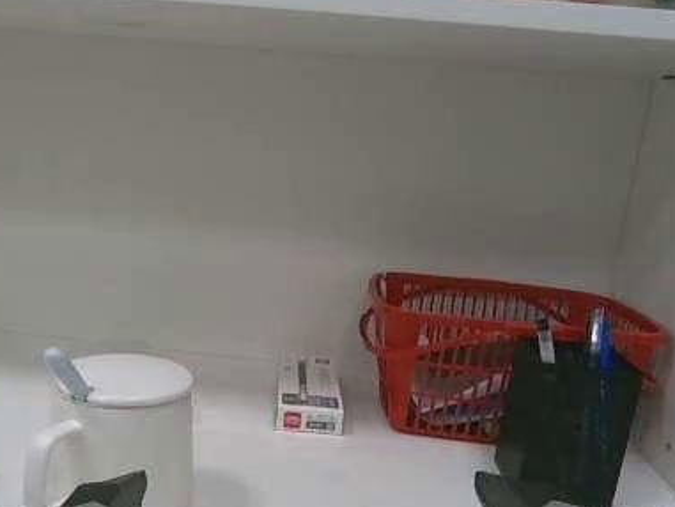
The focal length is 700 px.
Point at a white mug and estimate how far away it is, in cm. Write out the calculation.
Position in the image: (123, 426)
Edge pixels: (49, 427), (192, 450)
Span in the image = √((192 − 49)² + (450 − 427)²) = 145 px
Actual span ≈ 9.0 cm
Distance = focal length × actual span / span in the image = 700 × 9.0 / 145 = 43.4 cm
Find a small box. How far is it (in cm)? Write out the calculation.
Position in the image: (309, 401)
Edge pixels: (277, 397), (341, 397)
Span in the image = 341 − 277 = 64 px
Actual span ≈ 5.8 cm
Distance = focal length × actual span / span in the image = 700 × 5.8 / 64 = 63.4 cm
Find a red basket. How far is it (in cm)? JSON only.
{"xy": [442, 334], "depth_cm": 56.8}
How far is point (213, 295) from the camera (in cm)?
76.6
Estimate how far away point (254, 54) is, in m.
0.70
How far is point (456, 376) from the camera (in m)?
0.58
